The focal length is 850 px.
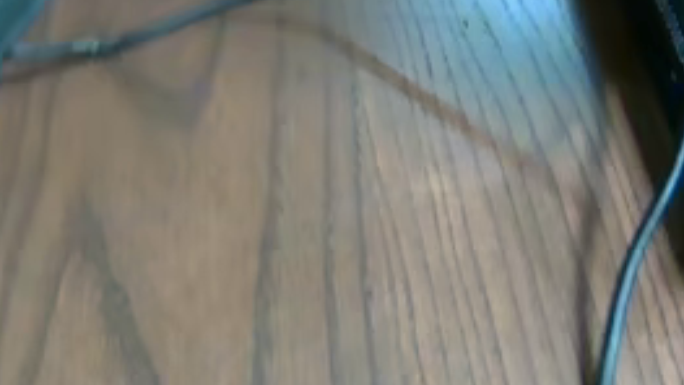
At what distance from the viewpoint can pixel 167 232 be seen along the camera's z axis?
269 mm

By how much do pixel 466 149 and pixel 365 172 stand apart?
38 mm

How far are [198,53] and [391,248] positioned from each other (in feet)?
0.354

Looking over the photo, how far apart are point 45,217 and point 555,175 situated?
0.173 m

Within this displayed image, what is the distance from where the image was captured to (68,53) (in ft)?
1.028

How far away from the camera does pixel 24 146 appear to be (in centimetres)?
28.3

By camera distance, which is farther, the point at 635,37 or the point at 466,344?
the point at 635,37

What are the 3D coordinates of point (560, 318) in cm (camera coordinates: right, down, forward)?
(6.5, 3.9, 27.3)

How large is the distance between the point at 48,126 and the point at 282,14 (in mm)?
104

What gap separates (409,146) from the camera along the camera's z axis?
0.308 metres

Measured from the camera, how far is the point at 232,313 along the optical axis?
0.835 feet

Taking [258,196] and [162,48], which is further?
[162,48]

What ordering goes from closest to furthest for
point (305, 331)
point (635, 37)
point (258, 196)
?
point (305, 331)
point (258, 196)
point (635, 37)

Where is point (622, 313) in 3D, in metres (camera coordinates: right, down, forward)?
(0.083, 0.037, 0.273)

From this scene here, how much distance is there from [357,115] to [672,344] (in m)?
0.126

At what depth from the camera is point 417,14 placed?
1.155ft

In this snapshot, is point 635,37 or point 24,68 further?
point 635,37

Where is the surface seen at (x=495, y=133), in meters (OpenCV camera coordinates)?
(0.052, -0.019, 0.318)

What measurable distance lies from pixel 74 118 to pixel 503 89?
156mm

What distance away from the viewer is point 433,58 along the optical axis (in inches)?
13.28

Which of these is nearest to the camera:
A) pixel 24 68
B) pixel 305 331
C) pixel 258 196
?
pixel 305 331

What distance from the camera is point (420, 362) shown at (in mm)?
255

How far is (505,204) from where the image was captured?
29.8 cm
